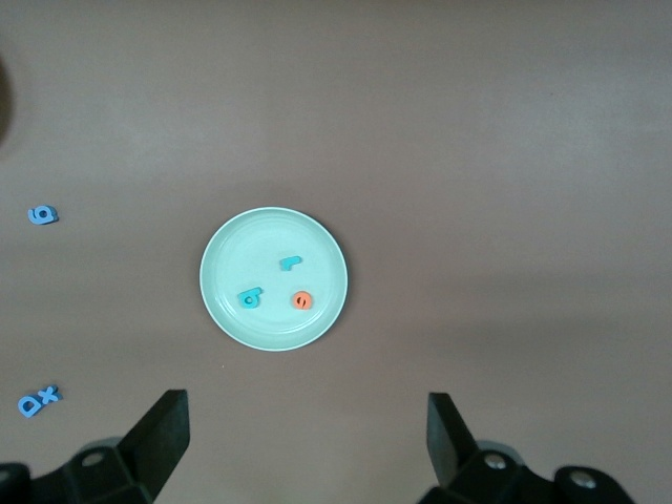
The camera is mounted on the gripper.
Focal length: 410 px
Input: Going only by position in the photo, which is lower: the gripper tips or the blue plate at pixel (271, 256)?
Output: the gripper tips
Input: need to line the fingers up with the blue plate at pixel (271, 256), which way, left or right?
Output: left
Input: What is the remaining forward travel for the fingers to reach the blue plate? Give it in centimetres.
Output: ~40.3 cm
